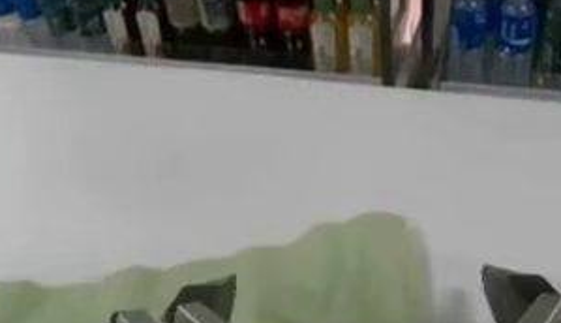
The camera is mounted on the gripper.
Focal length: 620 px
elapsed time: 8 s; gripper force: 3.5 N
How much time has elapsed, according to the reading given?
The elapsed time is 8 s.
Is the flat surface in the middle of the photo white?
Yes, the surface is white.
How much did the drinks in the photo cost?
The photo can't tell.
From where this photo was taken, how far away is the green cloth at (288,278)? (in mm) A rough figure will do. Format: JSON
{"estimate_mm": 235}
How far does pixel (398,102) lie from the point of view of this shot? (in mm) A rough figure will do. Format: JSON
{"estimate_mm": 319}
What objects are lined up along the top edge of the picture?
Bottles of drinks.
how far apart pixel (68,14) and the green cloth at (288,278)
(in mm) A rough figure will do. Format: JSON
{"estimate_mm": 1201}
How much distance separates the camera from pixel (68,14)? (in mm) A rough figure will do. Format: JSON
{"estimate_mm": 1304}
